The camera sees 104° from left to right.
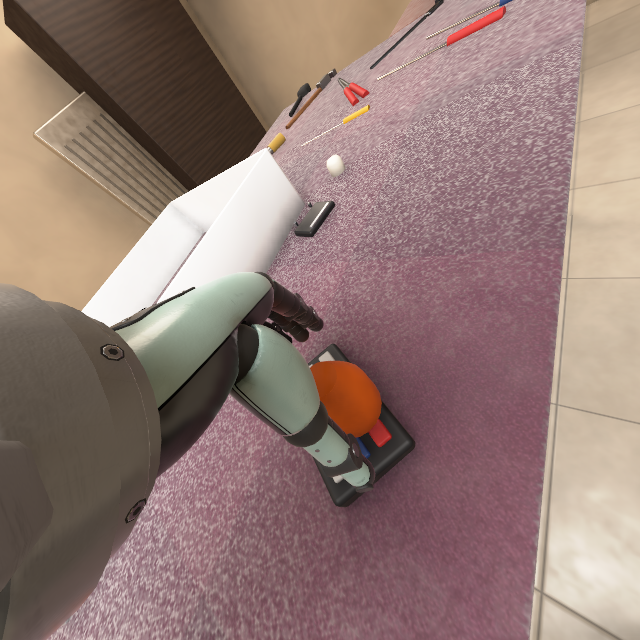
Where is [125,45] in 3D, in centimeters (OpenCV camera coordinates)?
(-135.2, -190.7, 173.3)

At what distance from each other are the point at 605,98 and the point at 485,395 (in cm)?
187.4

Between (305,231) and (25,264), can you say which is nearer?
(305,231)

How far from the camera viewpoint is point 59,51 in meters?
1.54

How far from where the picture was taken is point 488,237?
0.26 metres

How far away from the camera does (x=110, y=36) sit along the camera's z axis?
167.2 cm

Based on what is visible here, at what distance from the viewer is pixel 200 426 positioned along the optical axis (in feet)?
0.22

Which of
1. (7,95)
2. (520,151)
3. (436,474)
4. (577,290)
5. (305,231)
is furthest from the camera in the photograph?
(7,95)

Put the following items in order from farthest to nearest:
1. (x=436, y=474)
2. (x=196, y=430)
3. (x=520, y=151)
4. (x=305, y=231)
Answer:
(x=305, y=231) > (x=520, y=151) > (x=436, y=474) > (x=196, y=430)

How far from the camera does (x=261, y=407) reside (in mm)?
92

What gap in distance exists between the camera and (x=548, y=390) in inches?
6.79

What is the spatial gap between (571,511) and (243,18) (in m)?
3.85

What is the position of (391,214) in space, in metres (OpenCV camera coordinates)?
(0.102, -0.151, 0.356)

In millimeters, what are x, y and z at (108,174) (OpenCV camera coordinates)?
(-1600, -1101, 1886)

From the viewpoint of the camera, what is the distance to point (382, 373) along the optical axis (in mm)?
243

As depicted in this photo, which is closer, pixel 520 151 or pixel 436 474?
pixel 436 474

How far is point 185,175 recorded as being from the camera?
6.992 ft

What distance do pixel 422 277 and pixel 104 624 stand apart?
51.0 cm

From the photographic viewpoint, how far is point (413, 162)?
0.39 metres

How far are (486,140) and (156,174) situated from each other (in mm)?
2602

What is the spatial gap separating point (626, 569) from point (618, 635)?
0.12m

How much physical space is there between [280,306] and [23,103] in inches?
113.04

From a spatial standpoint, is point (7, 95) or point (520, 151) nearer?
point (520, 151)
